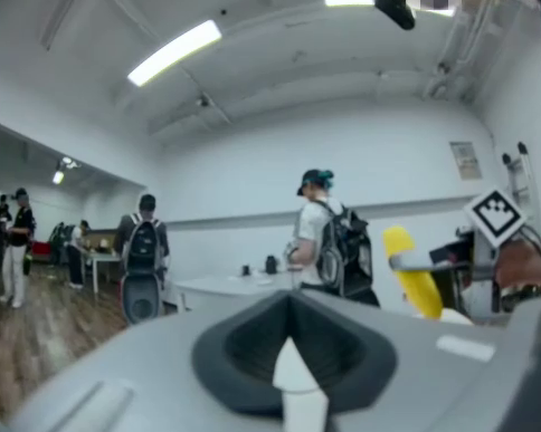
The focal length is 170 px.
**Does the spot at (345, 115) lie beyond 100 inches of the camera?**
No.

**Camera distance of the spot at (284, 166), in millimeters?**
I'd say 2100 millimeters.

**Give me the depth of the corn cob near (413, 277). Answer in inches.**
Approximately 6.8 inches.

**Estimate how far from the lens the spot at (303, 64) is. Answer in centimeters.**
165.5 centimeters or so.

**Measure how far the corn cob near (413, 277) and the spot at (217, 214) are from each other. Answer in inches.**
Around 93.5 inches.

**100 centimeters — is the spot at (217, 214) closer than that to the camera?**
No.

